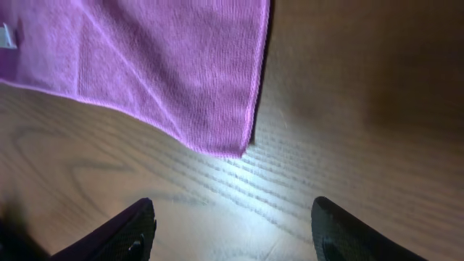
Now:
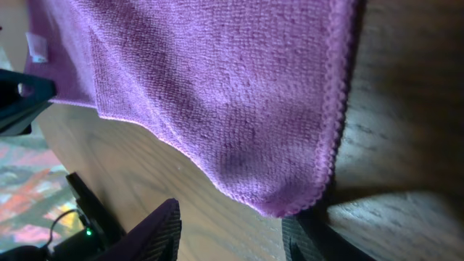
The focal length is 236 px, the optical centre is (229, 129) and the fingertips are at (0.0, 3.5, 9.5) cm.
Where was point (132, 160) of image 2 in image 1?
[87, 145]
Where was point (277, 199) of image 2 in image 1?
[224, 144]
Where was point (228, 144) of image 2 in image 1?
[199, 110]
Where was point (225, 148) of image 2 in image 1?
[197, 112]
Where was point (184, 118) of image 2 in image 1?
[171, 93]
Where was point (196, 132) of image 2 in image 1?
[179, 102]
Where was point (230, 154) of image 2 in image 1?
[199, 116]
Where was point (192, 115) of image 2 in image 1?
[177, 92]
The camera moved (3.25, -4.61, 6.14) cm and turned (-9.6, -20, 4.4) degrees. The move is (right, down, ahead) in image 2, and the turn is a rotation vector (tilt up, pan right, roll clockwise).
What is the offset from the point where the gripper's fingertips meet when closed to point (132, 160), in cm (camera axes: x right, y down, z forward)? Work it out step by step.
Match in image 1: (87, 145)
Lens distortion: small
Corrected for the turn = (87, 145) rotated by (9.6, 20, -4.4) degrees = (183, 112)
Parallax in x = 183 - 132 = 51 px
Pixels from centre = 183 - 229 = -46 px
Depth = (focal length * move right - pixels from centre * move ahead) / parallax = (236 * 3.25 - (-46) * 6.14) / 51 = (767 - (-282.44)) / 51 = 1049.44 / 51 = 20.6 cm
Right of the camera = (x - centre x) * depth / focal length = (132 - 229) * 20.6 / 236 = -8.5 cm
Down from the camera = (y - centre y) * depth / focal length = (160 - 129) * 20.6 / 236 = 2.7 cm
From the fingertips = (right, down, depth) - fingertips = (-8.5, 2.7, 20.6) - (0.0, 3.5, 9.5) = (-8.5, -0.8, 11.1) cm
Would closing now pinch that exact spot? no
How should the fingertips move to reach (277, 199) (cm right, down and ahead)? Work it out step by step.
Match in image 1: (224, 144)
Lens distortion: small
Corrected for the turn = (224, 144) rotated by (9.6, 20, -4.4) degrees = (309, 101)
Parallax in y = 101 - 199 = -98 px
Pixels from centre = 101 - 129 = -28 px
Depth = (focal length * move down - pixels from centre * move ahead) / parallax = (236 * (-4.61) - (-28) * 6.14) / (-98) = (-1087.96 - (-171.92)) / (-98) = -916.04 / (-98) = 9.3 cm
Right of the camera = (x - centre x) * depth / focal length = (277 - 229) * 9.3 / 236 = 1.9 cm
Down from the camera = (y - centre y) * depth / focal length = (199 - 129) * 9.3 / 236 = 2.8 cm
From the fingertips = (right, down, depth) - fingertips = (1.9, 2.8, 9.3) - (0.0, 3.5, 9.5) = (1.9, -0.7, -0.2) cm
Would closing now pinch that exact spot? yes
